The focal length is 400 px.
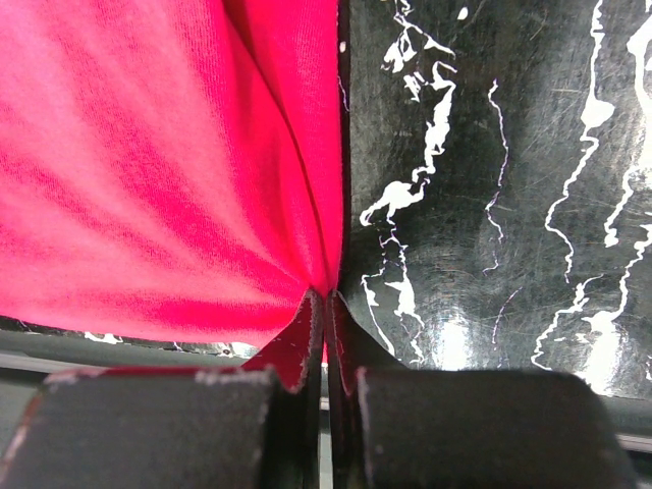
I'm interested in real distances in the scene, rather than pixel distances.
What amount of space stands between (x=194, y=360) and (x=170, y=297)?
0.143ft

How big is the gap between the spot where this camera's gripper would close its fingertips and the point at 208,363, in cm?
7.8

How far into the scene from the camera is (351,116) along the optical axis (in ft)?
0.388

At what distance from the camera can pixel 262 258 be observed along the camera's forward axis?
0.141m

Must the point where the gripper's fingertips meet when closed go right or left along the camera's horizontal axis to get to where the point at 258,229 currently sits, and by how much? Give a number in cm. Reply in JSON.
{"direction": "left", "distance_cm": 2.2}

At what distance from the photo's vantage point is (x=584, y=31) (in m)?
0.095

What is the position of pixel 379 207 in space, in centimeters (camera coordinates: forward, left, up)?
(13.0, -1.6, 1.4)

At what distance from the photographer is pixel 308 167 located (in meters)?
0.125

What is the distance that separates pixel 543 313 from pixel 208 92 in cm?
12.9

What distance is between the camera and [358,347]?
0.091 metres

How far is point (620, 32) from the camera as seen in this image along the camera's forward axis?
9.4 centimetres

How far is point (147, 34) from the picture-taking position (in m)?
0.113

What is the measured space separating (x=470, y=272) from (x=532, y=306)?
0.024m

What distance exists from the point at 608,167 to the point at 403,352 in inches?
3.68

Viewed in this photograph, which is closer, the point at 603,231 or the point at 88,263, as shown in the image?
the point at 603,231

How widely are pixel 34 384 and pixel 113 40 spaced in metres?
0.224

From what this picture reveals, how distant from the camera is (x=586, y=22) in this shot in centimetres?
9.5

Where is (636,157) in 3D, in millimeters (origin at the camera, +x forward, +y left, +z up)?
(106, -82, 24)

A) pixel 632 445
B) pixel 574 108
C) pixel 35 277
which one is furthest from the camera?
pixel 35 277

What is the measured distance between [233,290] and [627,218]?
0.429ft

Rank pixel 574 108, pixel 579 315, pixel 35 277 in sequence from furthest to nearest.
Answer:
pixel 35 277
pixel 579 315
pixel 574 108

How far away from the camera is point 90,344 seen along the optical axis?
207mm

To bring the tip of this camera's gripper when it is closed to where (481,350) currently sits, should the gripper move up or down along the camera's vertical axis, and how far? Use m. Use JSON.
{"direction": "down", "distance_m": 0.019}

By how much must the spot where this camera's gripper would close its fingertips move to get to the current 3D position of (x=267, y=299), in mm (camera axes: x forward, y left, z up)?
(1, 22, 0)

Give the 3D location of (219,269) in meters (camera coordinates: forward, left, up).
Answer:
(0.148, 0.041, -0.008)

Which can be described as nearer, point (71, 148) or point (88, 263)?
point (71, 148)
